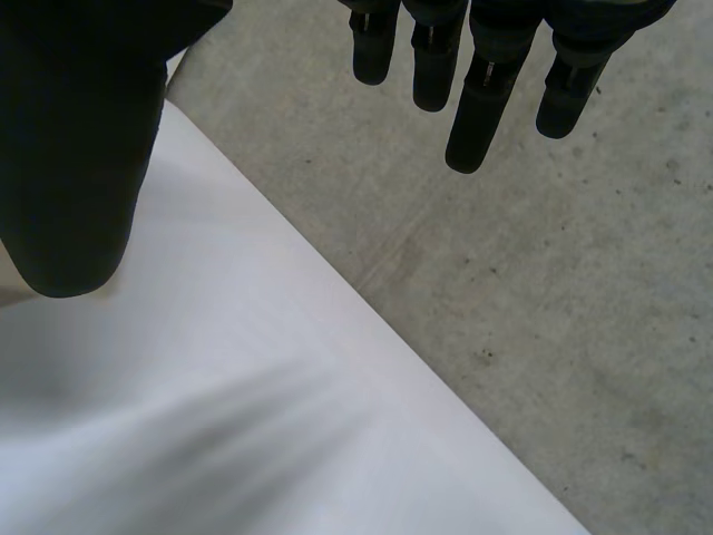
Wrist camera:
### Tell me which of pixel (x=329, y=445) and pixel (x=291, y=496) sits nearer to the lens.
pixel (x=291, y=496)

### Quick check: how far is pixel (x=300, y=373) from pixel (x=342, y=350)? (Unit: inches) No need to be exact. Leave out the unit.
4

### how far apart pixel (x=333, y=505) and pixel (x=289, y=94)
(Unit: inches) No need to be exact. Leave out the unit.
25

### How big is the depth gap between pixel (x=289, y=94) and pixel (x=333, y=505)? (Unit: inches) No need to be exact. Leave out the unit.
17

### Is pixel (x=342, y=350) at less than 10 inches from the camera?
no

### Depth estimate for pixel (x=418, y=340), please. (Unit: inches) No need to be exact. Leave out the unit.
26

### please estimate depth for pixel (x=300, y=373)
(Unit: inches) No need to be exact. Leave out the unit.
16

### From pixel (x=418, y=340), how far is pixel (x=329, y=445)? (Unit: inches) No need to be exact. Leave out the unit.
13

